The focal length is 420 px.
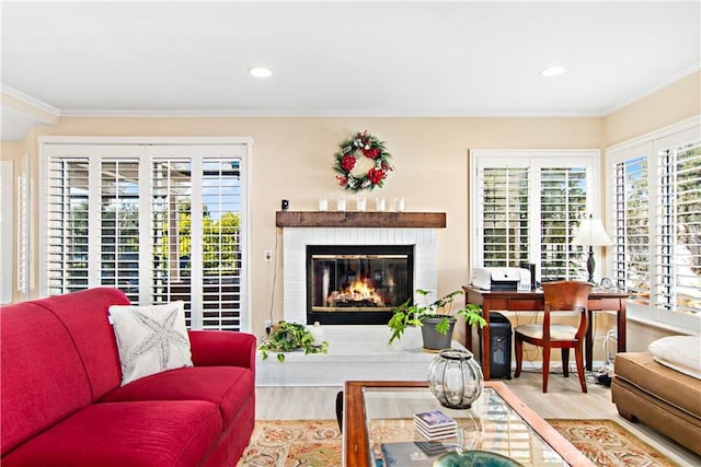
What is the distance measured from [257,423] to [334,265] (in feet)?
5.89

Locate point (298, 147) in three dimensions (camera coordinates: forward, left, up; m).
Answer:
(4.22, 0.52, 0.87)

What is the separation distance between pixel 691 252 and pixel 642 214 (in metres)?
0.61

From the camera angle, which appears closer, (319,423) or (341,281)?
(319,423)

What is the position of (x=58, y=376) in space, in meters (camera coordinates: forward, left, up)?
(1.80, 1.25, -0.62)

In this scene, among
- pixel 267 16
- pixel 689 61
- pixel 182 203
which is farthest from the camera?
pixel 182 203

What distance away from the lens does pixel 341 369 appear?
3.61 metres

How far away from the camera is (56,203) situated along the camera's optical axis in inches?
162

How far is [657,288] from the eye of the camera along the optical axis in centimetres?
347

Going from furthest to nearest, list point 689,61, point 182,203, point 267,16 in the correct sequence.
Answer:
point 182,203 → point 689,61 → point 267,16

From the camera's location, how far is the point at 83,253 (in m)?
4.10

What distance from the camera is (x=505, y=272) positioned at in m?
3.70

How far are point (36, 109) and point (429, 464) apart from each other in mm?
4493

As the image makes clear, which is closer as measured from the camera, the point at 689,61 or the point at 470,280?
the point at 689,61

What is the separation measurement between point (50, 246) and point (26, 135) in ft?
4.08

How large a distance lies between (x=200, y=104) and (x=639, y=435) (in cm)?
427

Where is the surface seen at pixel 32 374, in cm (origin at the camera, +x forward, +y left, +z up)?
(168, 127, -56)

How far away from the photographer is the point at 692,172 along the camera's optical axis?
3135mm

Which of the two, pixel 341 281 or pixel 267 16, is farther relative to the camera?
pixel 341 281

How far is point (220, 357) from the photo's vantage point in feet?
8.61

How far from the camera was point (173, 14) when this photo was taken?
2.38m

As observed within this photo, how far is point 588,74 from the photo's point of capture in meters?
3.27

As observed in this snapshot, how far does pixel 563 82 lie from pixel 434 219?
159 centimetres
